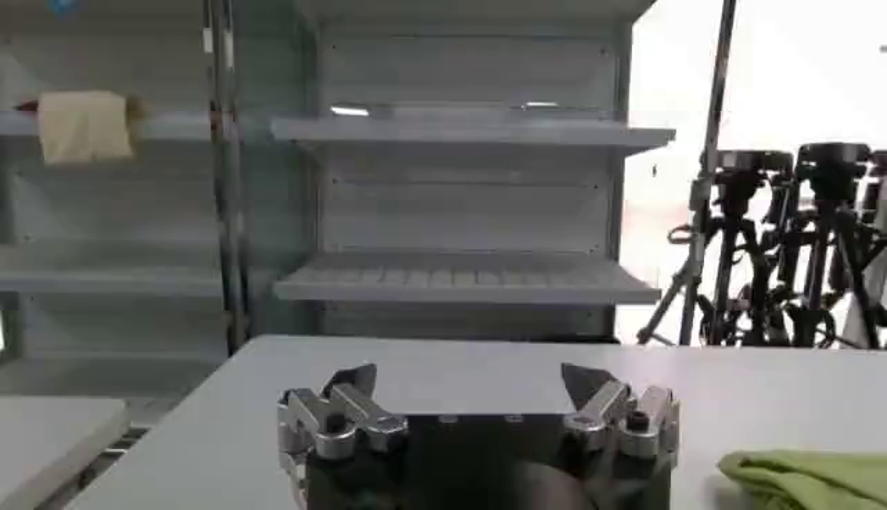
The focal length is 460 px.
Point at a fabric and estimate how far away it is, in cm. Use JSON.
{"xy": [81, 117], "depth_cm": 99.1}
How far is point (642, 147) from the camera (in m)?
1.026
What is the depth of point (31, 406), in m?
0.405
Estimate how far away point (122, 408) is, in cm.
40.7
